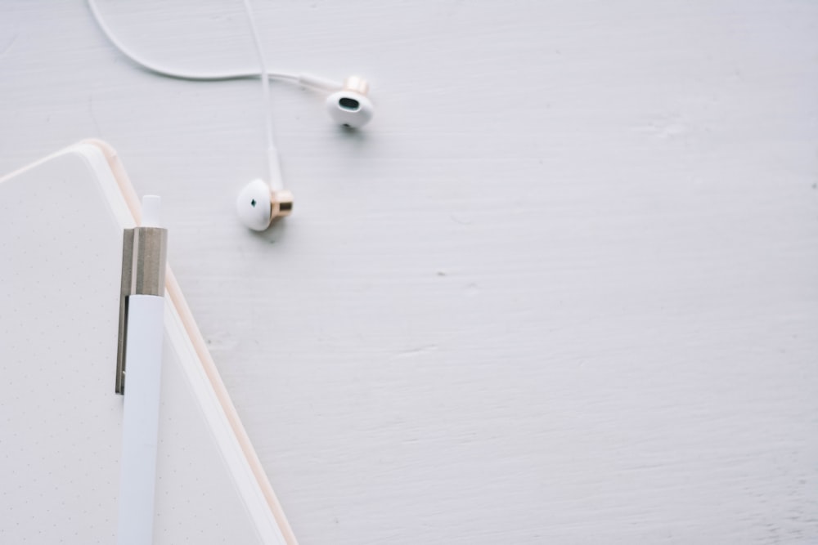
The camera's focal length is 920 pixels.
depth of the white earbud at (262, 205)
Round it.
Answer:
26cm
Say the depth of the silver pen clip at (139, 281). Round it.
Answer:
24cm
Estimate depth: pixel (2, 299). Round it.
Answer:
25cm
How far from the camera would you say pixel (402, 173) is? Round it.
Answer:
27cm
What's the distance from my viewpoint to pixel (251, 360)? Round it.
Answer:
27cm
